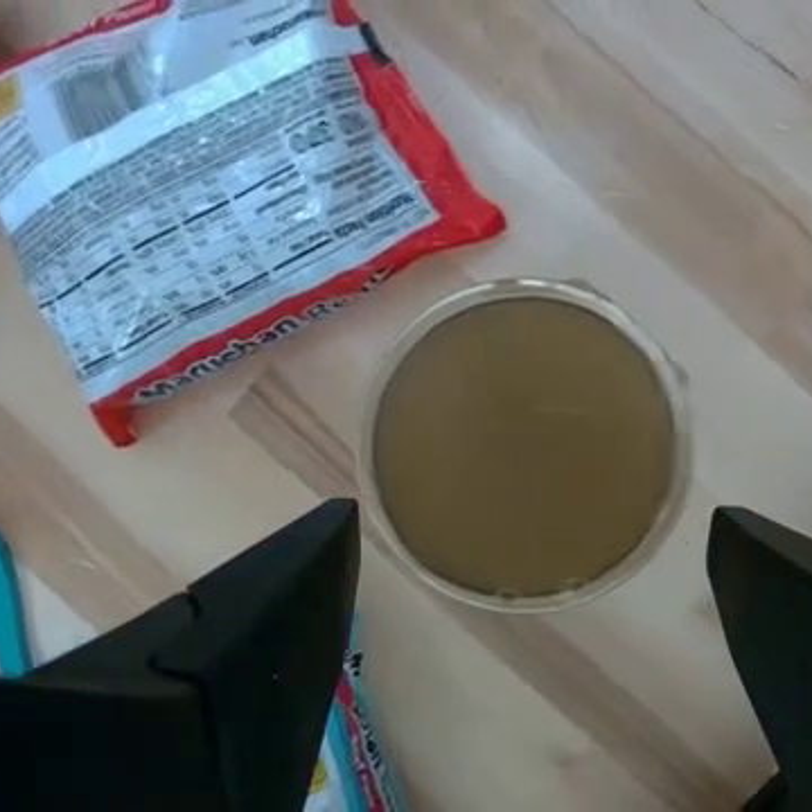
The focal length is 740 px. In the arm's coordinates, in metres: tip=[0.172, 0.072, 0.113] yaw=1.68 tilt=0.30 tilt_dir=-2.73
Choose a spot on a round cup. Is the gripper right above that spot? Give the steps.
Round cup: pixel (526, 443)
Where the gripper would land: (540, 510)
Gap right in the picture ≈ -0.002 m
Gap up in the picture ≈ 0.011 m
Picture right, in the arm's axes = (cos(yaw), sin(yaw)) = (cos(1.68), sin(1.68)) = (-0.109, 0.994)
Picture up, in the arm's axes = (-sin(yaw), cos(yaw)) = (-0.994, -0.109)
Move = gap right * picture right + gap up * picture up = -0.002 * (-0.109, 0.994) + 0.011 * (-0.994, -0.109) = (-0.011, -0.003) m
Target = tip + move = (0.172, 0.072) + (-0.011, -0.003) = (0.161, 0.069) m
Length of the move = sqrt((-0.011)^2 + (-0.003)^2) = 0.011 m
Lined up (within 0.02 m)? 0.011 < 0.02, so yes
